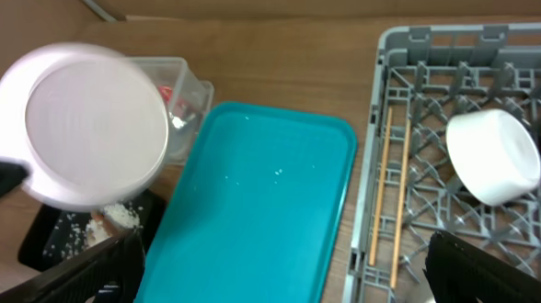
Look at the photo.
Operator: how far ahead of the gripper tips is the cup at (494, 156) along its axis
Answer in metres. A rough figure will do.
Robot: 0.22 metres
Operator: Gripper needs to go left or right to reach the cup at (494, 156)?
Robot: right
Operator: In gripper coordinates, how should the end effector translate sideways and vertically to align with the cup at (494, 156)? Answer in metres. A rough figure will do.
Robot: right: 0.23 metres / down: 0.08 metres
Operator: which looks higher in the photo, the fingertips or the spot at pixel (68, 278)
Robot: the fingertips
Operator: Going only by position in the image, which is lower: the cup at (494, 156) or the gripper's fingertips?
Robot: the gripper's fingertips
